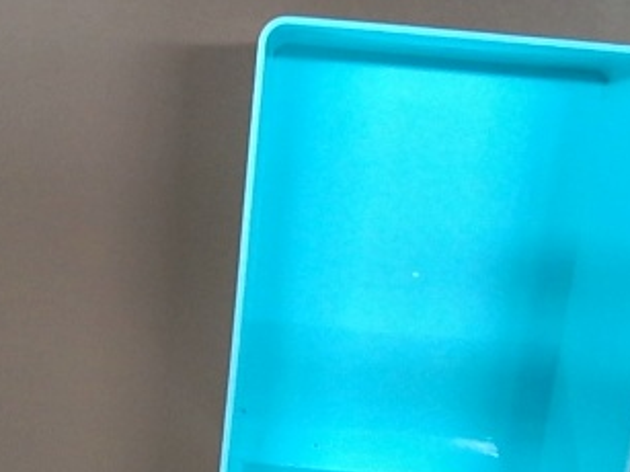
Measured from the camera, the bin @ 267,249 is 54.2 centimeters away.
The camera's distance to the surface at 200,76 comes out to 51.4 centimeters.
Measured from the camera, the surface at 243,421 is 56.6 centimeters away.
